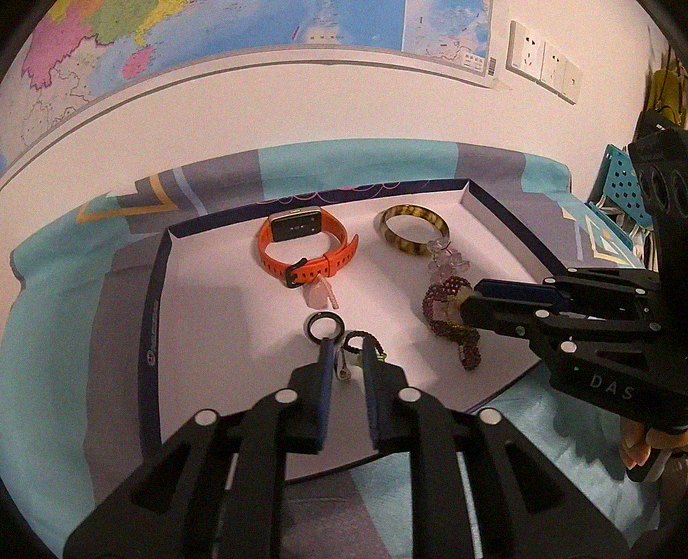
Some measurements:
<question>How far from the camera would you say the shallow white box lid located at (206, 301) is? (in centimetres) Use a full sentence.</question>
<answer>The shallow white box lid located at (206, 301) appears at a camera distance of 16 cm.</answer>
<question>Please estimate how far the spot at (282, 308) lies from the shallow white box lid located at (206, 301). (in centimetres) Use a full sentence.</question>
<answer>The segment joining the spot at (282, 308) and the shallow white box lid located at (206, 301) has a length of 5 cm.</answer>
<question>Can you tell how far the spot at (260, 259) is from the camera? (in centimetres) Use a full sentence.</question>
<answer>The spot at (260, 259) appears at a camera distance of 19 cm.</answer>
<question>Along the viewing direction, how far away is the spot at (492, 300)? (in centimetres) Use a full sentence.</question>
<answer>From the viewpoint of this photo, the spot at (492, 300) is 12 cm away.</answer>
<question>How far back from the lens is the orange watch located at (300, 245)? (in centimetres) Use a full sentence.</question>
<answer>The orange watch located at (300, 245) appears at a camera distance of 21 cm.</answer>
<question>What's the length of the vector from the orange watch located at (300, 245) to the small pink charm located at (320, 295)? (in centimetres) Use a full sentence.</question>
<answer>Going straight from the orange watch located at (300, 245) to the small pink charm located at (320, 295) covers 6 cm.</answer>
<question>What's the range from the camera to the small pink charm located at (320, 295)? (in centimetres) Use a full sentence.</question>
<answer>Relative to the camera, the small pink charm located at (320, 295) sits at a depth of 16 cm.</answer>
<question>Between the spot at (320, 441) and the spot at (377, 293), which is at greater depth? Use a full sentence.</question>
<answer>Comparing the spot at (320, 441) with the spot at (377, 293), the object at greater depth is the spot at (377, 293).</answer>
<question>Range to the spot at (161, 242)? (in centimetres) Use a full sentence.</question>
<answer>The spot at (161, 242) appears at a camera distance of 16 cm.</answer>
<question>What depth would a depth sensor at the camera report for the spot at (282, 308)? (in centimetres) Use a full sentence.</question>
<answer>The camera's distance to the spot at (282, 308) comes out to 16 cm.</answer>
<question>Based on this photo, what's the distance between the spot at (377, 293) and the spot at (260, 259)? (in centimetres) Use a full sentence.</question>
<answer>The 3D distance between the spot at (377, 293) and the spot at (260, 259) comes to 9 cm.</answer>
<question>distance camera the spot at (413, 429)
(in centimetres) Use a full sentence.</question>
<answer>The scene depth at the spot at (413, 429) is 7 cm.</answer>
